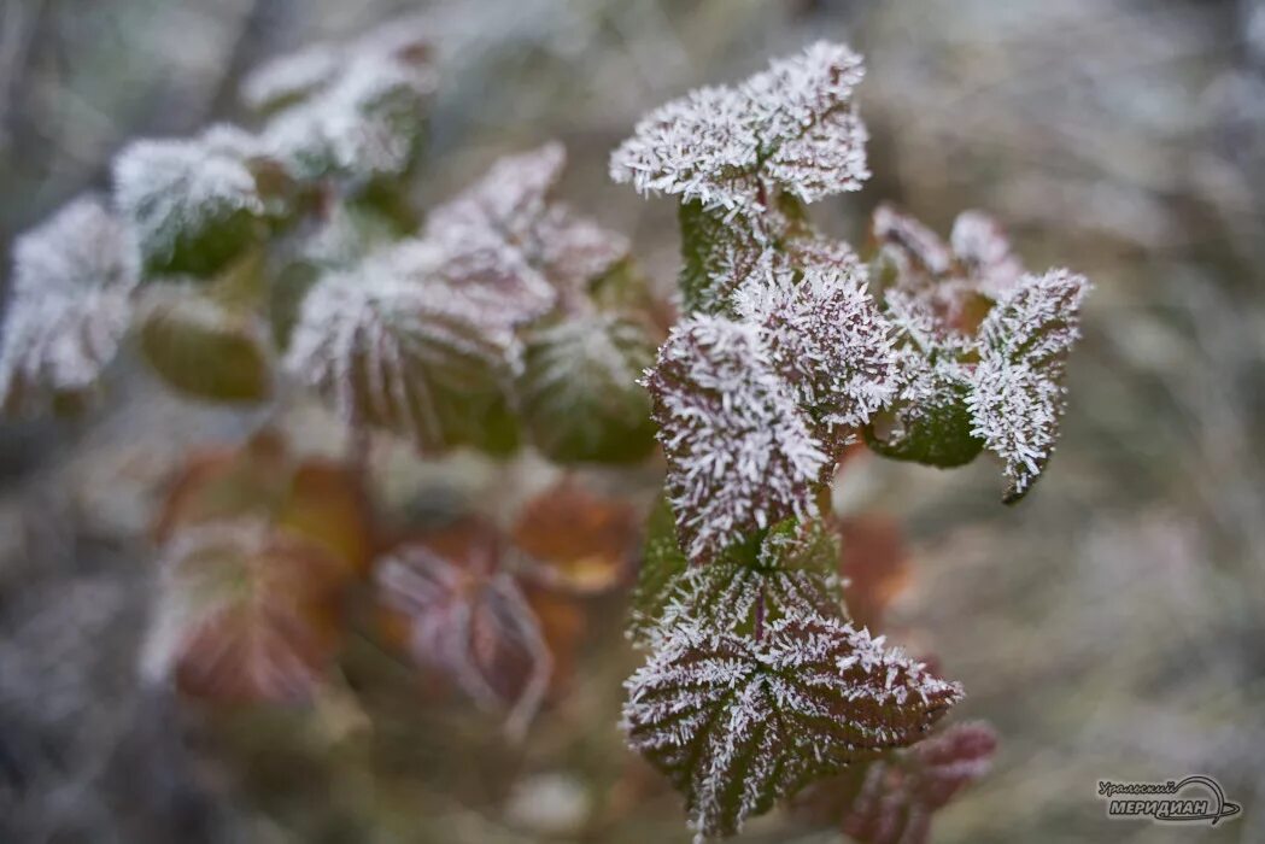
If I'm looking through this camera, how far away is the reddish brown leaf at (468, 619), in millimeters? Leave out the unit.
235
